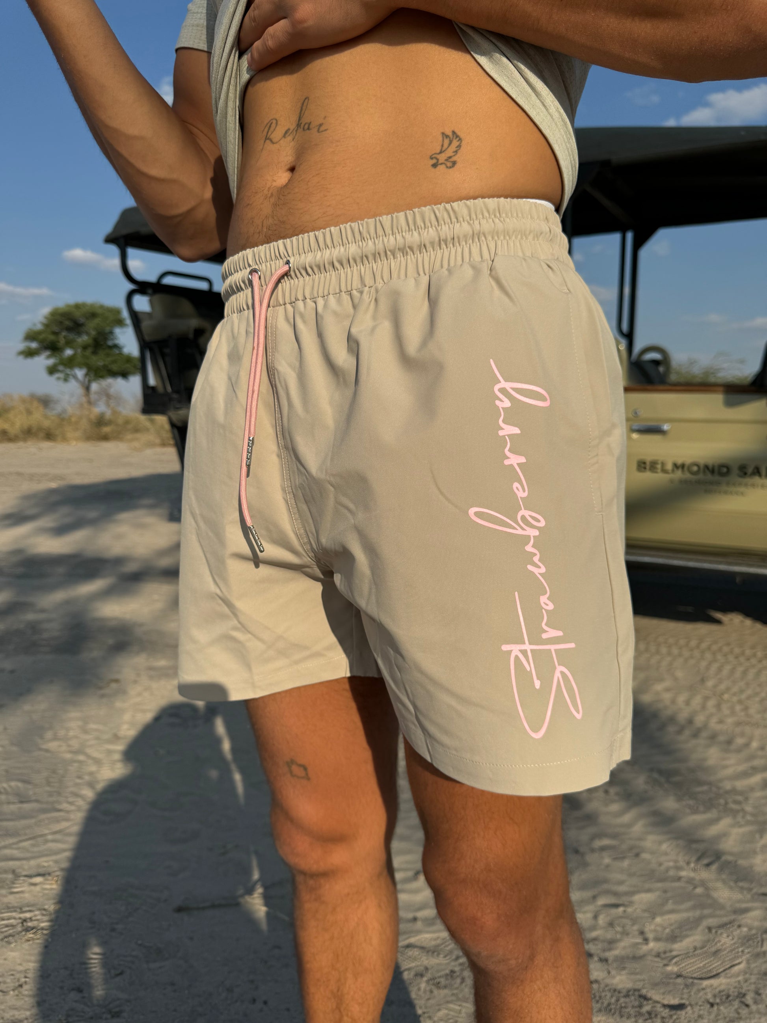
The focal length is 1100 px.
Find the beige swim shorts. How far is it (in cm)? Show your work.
Position in the image: (420, 494)
Opposite edges: (367, 220), (486, 789)
Size in pixels = √((486 − 367)² + (789 − 220)²) = 581 px
Actual size ≈ 45.9 cm
Depth = focal length × actual size ÷ size in pixels = 1100 × 45.9 ÷ 581 = 86.9 cm
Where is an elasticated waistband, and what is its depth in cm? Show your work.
Position in the image: (397, 248)
Opposite edges: (225, 278), (556, 220)
Size in pixels = √((556 − 225)² + (278 − 220)²) = 336 px
Actual size ≈ 27.4 cm
Depth = focal length × actual size ÷ size in pixels = 1100 × 27.4 ÷ 336 = 89.7 cm
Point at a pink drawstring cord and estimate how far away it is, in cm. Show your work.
Position in the image: (254, 387)
Opposite edges: (258, 550), (260, 274)
Size in pixels = √((260 − 258)² + (550 − 274)²) = 276 px
Actual size ≈ 23.7 cm
Depth = focal length × actual size ÷ size in pixels = 1100 × 23.7 ÷ 276 = 94.5 cm
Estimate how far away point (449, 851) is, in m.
0.913
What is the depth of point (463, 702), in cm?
85.1
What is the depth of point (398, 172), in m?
0.917
